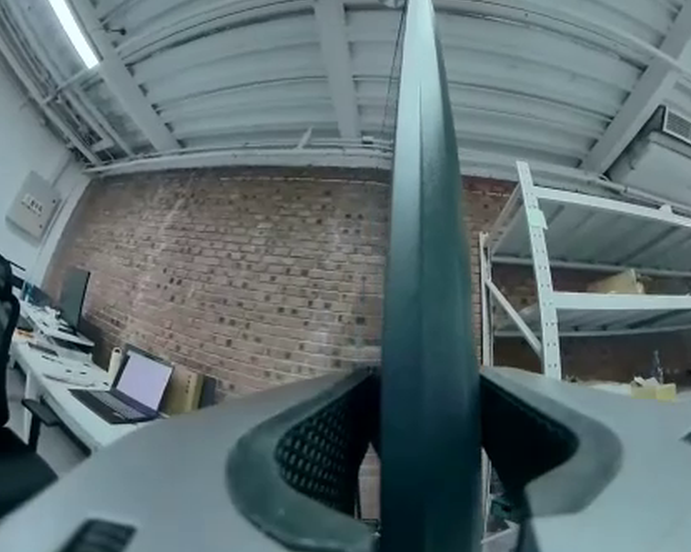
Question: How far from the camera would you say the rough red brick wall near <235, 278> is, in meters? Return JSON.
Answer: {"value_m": 1.64}

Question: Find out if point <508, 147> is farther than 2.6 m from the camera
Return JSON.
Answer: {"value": false}

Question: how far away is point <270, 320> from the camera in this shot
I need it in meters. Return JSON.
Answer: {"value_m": 1.49}

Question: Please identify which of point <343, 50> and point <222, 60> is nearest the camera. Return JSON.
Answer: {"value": "point <343, 50>"}

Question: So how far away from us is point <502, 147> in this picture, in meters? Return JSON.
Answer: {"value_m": 1.57}

